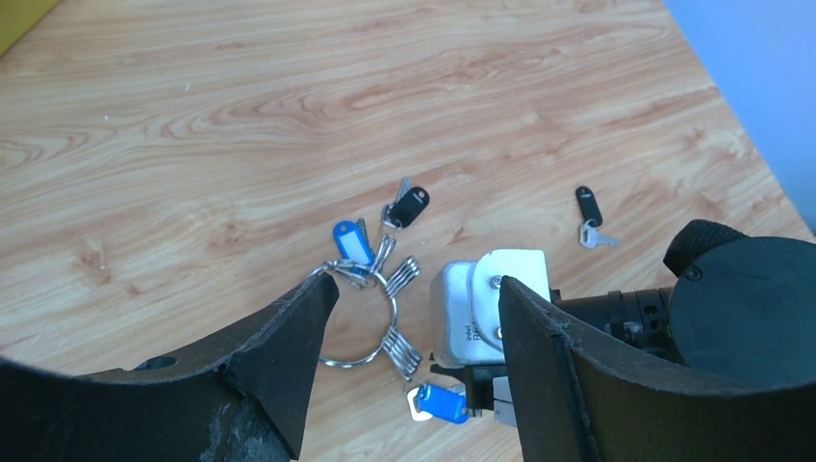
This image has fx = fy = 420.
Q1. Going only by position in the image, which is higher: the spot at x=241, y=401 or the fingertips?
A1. the fingertips

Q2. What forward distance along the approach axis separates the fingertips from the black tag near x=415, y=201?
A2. about 18.2 centimetres

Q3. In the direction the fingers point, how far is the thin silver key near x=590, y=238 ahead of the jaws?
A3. about 19.2 centimetres

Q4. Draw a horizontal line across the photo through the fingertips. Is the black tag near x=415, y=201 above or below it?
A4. above

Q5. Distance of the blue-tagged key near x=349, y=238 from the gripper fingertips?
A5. about 20.7 centimetres

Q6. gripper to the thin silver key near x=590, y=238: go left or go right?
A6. right

